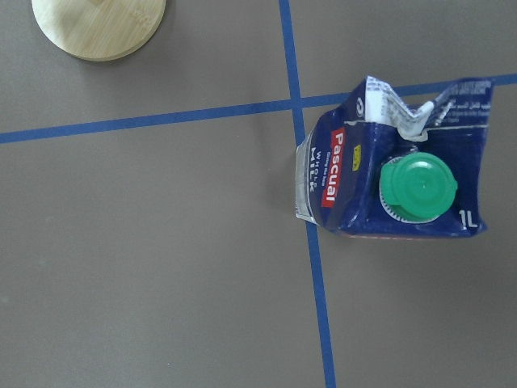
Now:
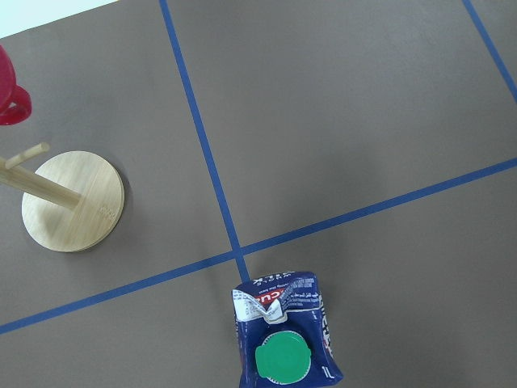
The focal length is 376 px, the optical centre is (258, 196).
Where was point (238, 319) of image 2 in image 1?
[368, 120]
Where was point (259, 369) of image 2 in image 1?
[383, 192]
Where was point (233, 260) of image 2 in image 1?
[290, 111]
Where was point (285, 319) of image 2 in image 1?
[425, 138]
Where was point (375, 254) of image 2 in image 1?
hidden
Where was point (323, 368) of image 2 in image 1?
[462, 212]
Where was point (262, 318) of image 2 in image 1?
[395, 129]
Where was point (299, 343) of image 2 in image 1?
[443, 170]
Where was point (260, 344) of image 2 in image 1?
[388, 162]
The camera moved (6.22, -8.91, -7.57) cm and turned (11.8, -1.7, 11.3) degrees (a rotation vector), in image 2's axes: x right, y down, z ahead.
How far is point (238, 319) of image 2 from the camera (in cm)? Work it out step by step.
In image 1: (368, 120)
Lens distortion: small
Corrected for the turn = (368, 120) rotated by (-11.8, 1.7, -11.3) degrees = (368, 177)
Parallax in y = 177 − 319 = -142 px
Pixels from centre = 177 − 196 = -19 px
Depth = (focal length × move down − pixels from centre × move ahead) / parallax = (376 × (-8.91) − (-19) × (-7.57)) / (-142) = (-3350.16 − 143.83) / (-142) = -3493.99 / (-142) = 24.6 cm
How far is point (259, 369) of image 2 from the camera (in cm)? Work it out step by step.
In image 1: (383, 192)
Lens distortion: small
Corrected for the turn = (383, 192) rotated by (-11.8, 1.7, -11.3) degrees = (402, 244)
Parallax in x = 402 − 259 = 143 px
Pixels from centre = 402 − 258 = 144 px
Depth = (focal length × move right − pixels from centre × move ahead) / parallax = (376 × 6.22 − 144 × (-7.57)) / 143 = (2338.72 − (-1090.08)) / 143 = 3428.8 / 143 = 24.0 cm
